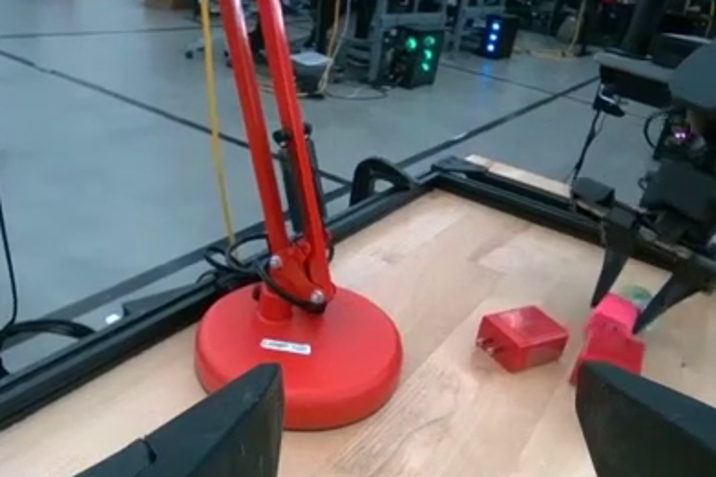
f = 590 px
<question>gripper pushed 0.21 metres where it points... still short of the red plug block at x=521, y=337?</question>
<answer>Yes</answer>
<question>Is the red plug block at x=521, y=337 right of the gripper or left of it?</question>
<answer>Right, judging by the image.</answer>
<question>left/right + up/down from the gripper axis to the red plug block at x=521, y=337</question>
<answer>It's 0.101 metres right and 0.140 metres down.</answer>
